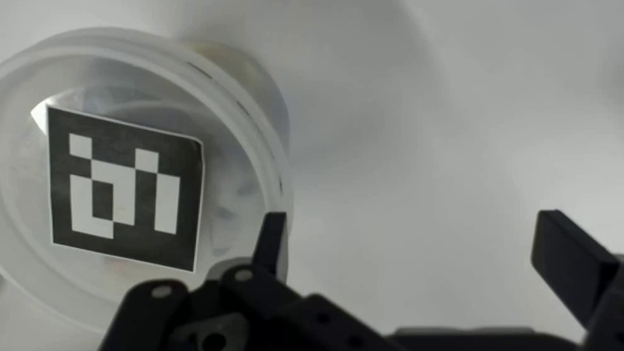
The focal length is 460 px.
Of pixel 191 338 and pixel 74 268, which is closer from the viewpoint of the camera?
pixel 191 338

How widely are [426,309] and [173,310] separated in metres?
0.203

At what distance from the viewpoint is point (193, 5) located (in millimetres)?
217

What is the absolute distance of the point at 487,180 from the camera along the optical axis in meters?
0.232

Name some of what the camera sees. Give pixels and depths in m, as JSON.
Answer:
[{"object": "bowl", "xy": [254, 73], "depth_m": 0.221}, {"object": "lid", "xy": [8, 158], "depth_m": 0.172}]

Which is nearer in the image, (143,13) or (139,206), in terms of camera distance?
(139,206)

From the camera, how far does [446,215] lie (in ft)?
0.802

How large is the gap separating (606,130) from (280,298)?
18.7 cm

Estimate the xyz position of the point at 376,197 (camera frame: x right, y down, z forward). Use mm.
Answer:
(35, 12, 246)

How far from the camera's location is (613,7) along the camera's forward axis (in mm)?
190

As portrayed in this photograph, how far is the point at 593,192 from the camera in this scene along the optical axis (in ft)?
0.743

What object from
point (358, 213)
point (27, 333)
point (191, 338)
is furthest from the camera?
point (27, 333)

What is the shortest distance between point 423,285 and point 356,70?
13.0 centimetres

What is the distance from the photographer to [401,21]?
0.206 meters

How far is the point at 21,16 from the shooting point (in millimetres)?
232

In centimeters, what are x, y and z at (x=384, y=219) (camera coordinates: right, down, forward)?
(4.0, 2.4, 25.1)

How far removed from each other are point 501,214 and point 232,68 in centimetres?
15.5

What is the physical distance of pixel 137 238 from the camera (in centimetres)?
17.9
